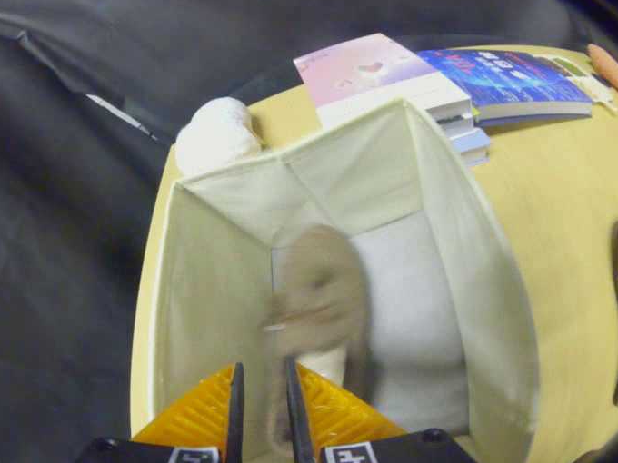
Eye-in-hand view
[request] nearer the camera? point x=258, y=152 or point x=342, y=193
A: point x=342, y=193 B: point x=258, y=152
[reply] A
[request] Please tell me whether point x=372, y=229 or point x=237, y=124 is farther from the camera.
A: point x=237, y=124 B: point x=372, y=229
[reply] A
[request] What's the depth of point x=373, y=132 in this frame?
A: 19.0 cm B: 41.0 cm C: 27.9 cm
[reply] A
